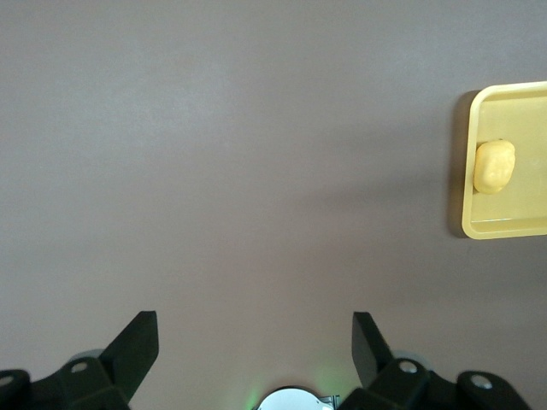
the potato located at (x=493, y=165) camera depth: 542 mm
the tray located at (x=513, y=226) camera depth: 601 mm
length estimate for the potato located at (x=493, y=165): 91 mm
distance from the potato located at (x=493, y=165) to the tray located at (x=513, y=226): 142 mm
